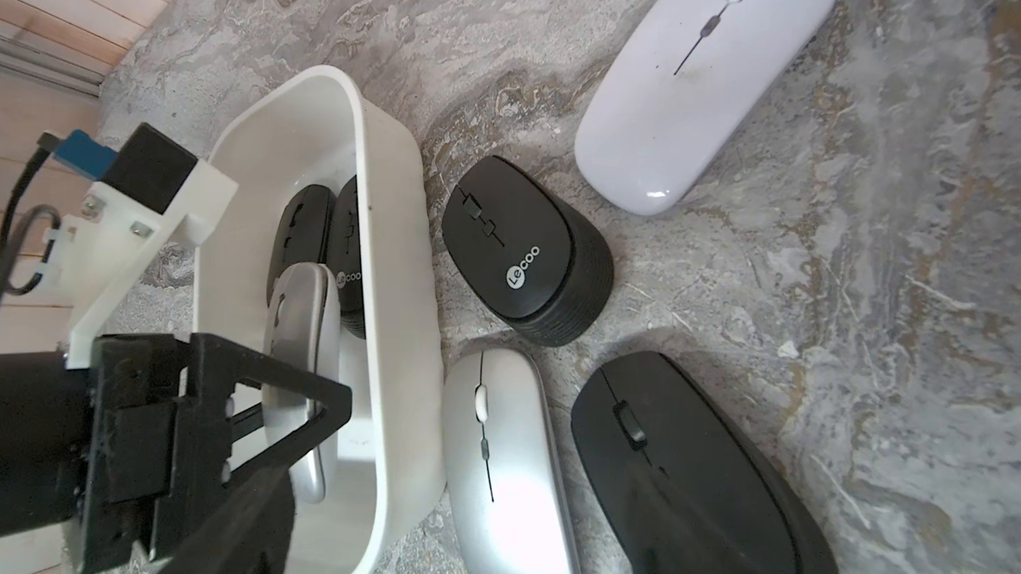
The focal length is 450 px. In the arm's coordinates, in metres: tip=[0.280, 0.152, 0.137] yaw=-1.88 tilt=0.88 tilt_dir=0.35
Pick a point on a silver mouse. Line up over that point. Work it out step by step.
Silver mouse: pixel (502, 462)
Going straight down, the gripper lands at: (621, 418)
Offset right in the image ≈ -0.053 m
Offset up in the image ≈ -0.023 m
Image right, in the arm's axes = (cos(yaw), sin(yaw)) = (cos(-1.88), sin(-1.88)) = (-0.304, -0.953)
Image up, in the arm's axes = (-sin(yaw), cos(yaw)) = (0.953, -0.304)
Move = offset right × image right + offset up × image up = -0.053 × (-0.304, -0.953) + (-0.023) × (0.953, -0.304) = (-0.006, 0.058) m
New position = tip + move = (0.280, 0.152) + (-0.006, 0.058) = (0.274, 0.210) m
Distance to move = √((-0.006)² + 0.058²) = 0.058 m
Lined up before moving (within 0.02 m)? 0.058 ≥ 0.02, so no
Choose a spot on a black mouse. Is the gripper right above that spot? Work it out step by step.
Black mouse: pixel (529, 251)
Going straight down, the gripper lands at: (621, 418)
Offset right in the image ≈ -0.034 m
Offset up in the image ≈ 0.063 m
Image right, in the arm's axes = (cos(yaw), sin(yaw)) = (cos(-1.88), sin(-1.88)) = (-0.304, -0.953)
Image up, in the arm's axes = (-sin(yaw), cos(yaw)) = (0.953, -0.304)
Move = offset right × image right + offset up × image up = -0.034 × (-0.304, -0.953) + 0.063 × (0.953, -0.304) = (0.070, 0.013) m
New position = tip + move = (0.280, 0.152) + (0.070, 0.013) = (0.350, 0.165) m
Distance to move = √(0.070² + 0.013²) = 0.071 m
Lined up (within 0.02 m)? 0.071 ≥ 0.02, so no
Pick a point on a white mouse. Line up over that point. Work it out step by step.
White mouse: pixel (745, 7)
Going straight down, the gripper lands at: (621, 418)
Offset right in the image ≈ 0.056 m
Offset up in the image ≈ 0.143 m
Image right, in the arm's axes = (cos(yaw), sin(yaw)) = (cos(-1.88), sin(-1.88)) = (-0.304, -0.953)
Image up, in the arm's axes = (-sin(yaw), cos(yaw)) = (0.953, -0.304)
Move = offset right × image right + offset up × image up = 0.056 × (-0.304, -0.953) + 0.143 × (0.953, -0.304) = (0.119, -0.097) m
New position = tip + move = (0.280, 0.152) + (0.119, -0.097) = (0.399, 0.055) m
Distance to move = √(0.119² + (-0.097)²) = 0.154 m
Lined up before moving (within 0.02 m)? 0.154 ≥ 0.02, so no
